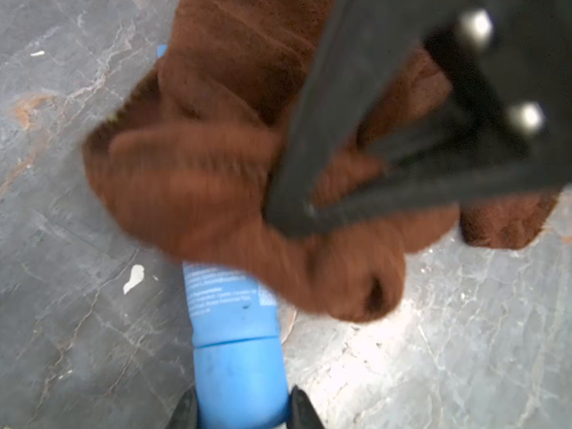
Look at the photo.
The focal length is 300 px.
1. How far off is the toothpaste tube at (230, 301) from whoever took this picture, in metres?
0.087 m
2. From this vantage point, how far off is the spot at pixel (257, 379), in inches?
3.2 in
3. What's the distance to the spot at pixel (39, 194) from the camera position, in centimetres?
11.1 cm
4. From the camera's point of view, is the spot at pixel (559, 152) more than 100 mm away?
no
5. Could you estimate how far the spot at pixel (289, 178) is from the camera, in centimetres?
8.6 cm
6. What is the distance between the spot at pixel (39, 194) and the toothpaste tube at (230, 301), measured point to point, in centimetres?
9.3 cm
